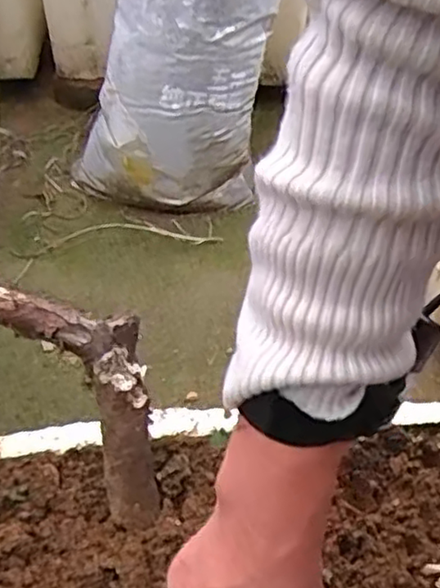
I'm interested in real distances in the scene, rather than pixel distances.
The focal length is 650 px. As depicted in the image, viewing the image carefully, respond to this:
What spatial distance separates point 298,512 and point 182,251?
64.7 cm

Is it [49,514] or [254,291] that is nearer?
[254,291]

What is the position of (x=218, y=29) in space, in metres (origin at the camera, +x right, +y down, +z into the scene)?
(-0.002, -0.327, 0.777)

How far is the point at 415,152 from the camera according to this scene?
0.773 feet

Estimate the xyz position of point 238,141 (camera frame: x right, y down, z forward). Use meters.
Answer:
(0.026, -0.216, 0.900)

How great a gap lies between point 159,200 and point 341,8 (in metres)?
0.708

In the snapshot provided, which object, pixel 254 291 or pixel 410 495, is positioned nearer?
pixel 254 291

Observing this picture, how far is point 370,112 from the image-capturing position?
8.92 inches

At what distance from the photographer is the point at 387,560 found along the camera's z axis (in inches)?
17.03

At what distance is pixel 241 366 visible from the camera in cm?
28.8

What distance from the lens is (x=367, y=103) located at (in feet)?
0.741

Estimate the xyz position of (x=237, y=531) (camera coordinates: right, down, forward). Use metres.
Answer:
(0.009, 0.110, 0.318)

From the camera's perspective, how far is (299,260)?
0.849 feet

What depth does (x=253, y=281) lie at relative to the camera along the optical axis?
28.8 centimetres

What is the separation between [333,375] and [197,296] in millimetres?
596

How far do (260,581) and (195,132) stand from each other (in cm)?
64.0

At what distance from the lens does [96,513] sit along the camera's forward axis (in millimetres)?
456

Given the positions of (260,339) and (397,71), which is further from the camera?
(260,339)

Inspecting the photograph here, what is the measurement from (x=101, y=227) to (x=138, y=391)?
21.64 inches

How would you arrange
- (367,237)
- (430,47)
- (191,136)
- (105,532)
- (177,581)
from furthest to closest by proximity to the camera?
(191,136), (105,532), (177,581), (367,237), (430,47)

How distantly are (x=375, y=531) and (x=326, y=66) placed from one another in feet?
1.077

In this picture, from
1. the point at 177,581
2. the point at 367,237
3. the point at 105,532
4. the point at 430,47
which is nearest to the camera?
the point at 430,47

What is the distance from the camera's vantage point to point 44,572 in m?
0.420
